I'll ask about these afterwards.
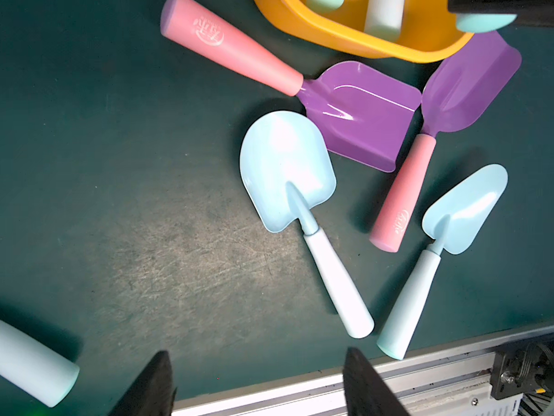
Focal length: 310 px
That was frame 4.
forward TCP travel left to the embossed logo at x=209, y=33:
14.2 cm
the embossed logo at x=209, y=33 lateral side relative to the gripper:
left
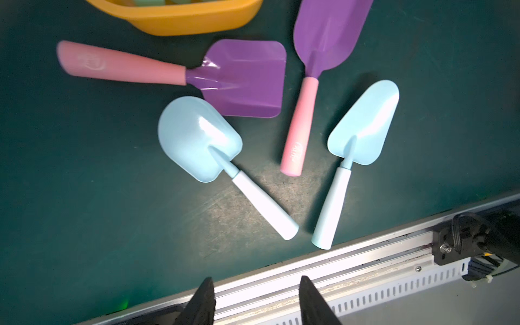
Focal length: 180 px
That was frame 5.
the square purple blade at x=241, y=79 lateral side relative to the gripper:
left
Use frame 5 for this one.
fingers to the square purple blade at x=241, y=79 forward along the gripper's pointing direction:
15.4 cm
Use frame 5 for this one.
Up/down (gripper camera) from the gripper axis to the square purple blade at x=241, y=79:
up
